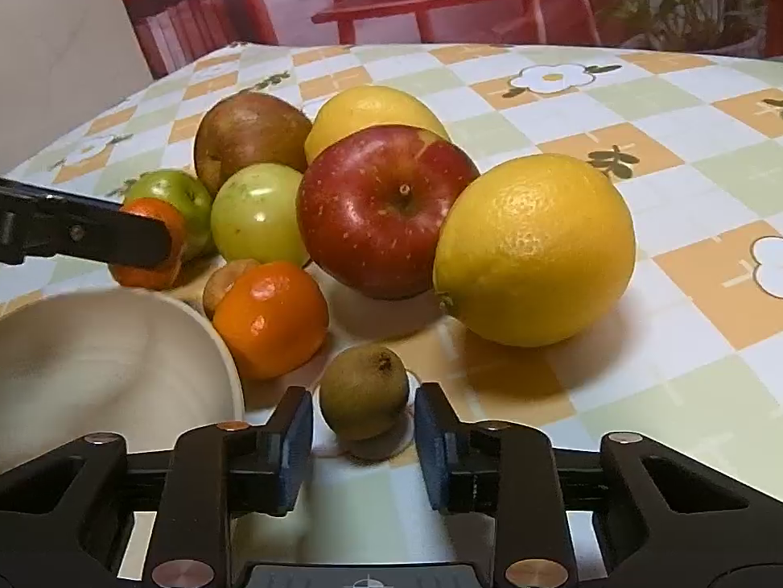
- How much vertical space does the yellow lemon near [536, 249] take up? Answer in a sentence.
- It's 0.052 metres tall.
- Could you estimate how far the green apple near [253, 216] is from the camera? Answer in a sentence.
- The camera is 0.234 metres from the green apple near [253, 216].
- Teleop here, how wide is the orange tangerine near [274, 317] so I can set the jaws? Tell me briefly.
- 0.035 metres
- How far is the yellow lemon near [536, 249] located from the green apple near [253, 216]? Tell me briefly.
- Around 0.119 metres.
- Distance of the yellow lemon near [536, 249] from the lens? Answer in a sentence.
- That's 0.156 metres.
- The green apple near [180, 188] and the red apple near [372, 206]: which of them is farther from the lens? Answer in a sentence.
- My answer is the green apple.
